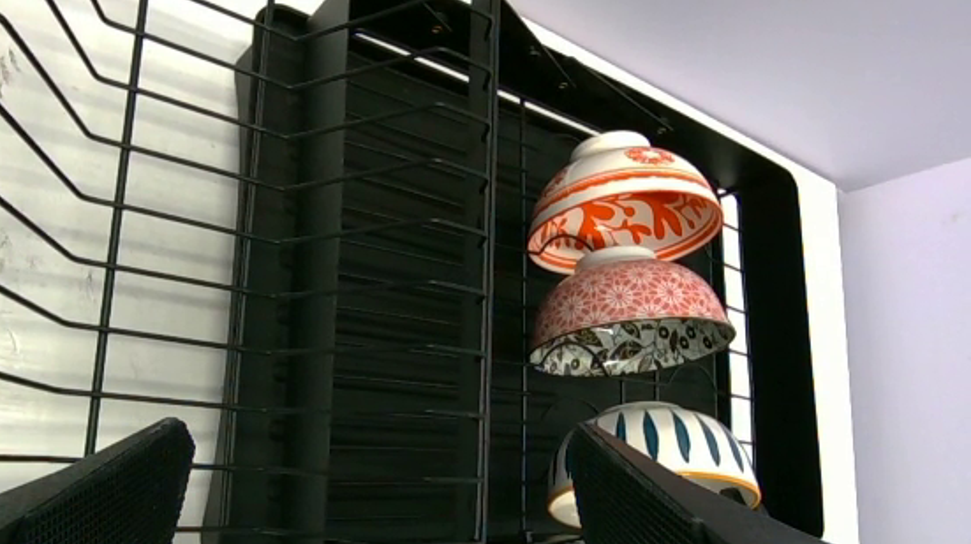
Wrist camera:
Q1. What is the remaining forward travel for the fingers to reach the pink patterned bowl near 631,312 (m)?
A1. Around 0.162 m forward.

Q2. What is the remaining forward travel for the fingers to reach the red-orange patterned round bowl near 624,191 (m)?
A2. Around 0.223 m forward.

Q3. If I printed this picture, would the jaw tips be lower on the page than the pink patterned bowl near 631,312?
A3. Yes.

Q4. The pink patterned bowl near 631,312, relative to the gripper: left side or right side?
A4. That's right.

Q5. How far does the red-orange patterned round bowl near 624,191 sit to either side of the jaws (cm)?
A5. Should be 12.1 cm to the right.

